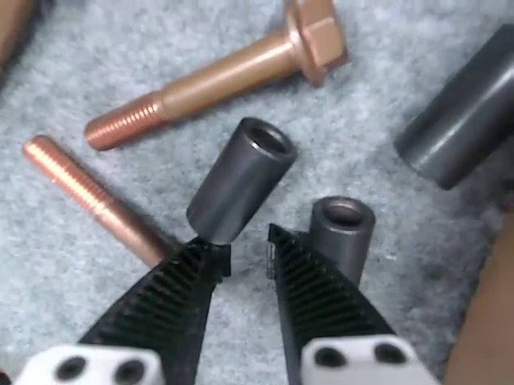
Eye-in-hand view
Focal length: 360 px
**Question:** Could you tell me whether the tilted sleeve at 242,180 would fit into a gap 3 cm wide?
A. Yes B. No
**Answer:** A. Yes

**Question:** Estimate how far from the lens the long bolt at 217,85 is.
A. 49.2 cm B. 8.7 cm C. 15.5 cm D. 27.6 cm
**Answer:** B. 8.7 cm

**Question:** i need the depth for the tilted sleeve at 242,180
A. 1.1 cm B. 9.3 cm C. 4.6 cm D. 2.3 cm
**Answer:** B. 9.3 cm

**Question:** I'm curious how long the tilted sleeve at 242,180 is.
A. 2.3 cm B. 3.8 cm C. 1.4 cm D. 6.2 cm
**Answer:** B. 3.8 cm

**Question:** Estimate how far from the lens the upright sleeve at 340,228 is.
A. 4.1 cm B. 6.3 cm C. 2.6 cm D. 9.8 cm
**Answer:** D. 9.8 cm

